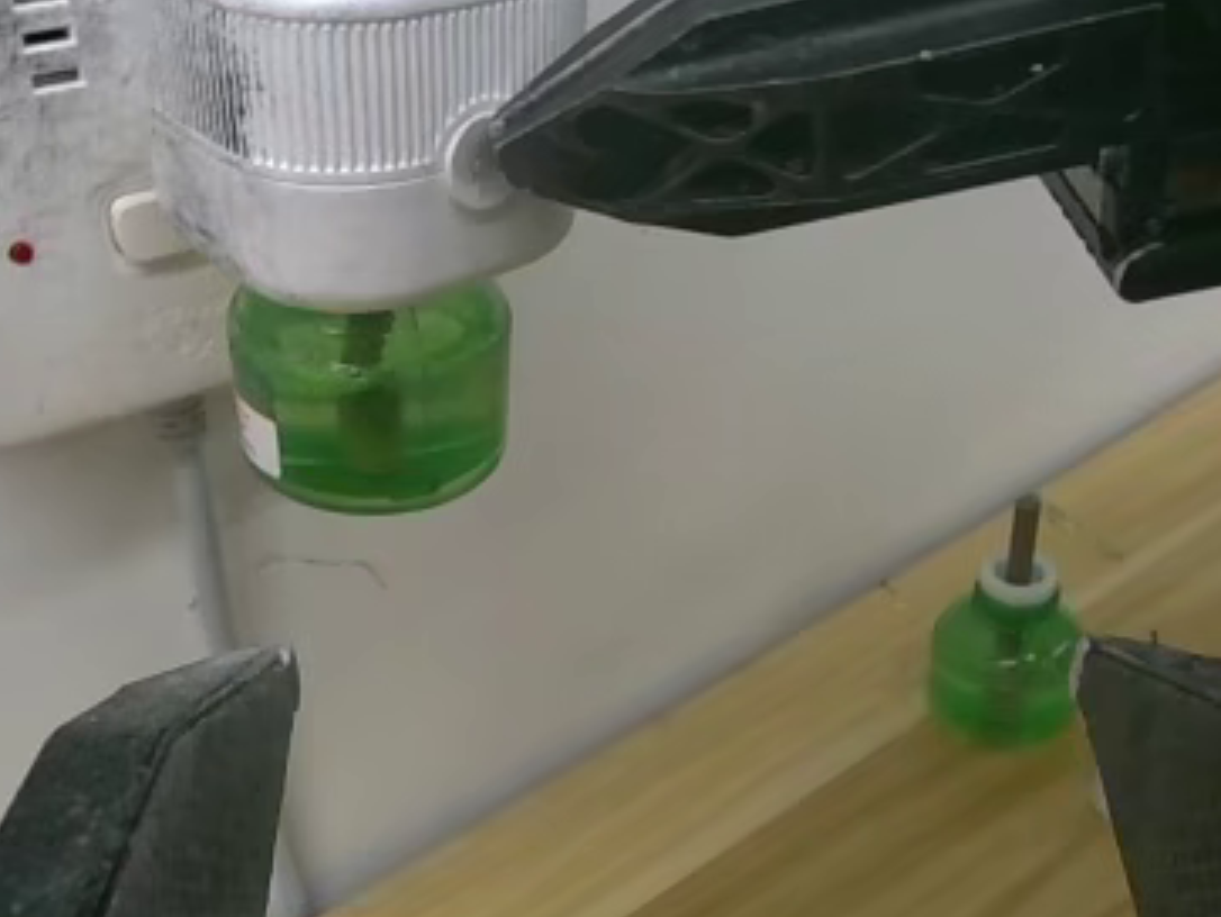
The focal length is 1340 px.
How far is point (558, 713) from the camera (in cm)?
38.2
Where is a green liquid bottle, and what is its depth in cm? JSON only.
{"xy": [369, 409], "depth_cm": 18.1}
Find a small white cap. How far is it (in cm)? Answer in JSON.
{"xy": [349, 21], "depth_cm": 14.6}
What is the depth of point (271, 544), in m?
0.288
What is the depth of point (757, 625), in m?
0.418
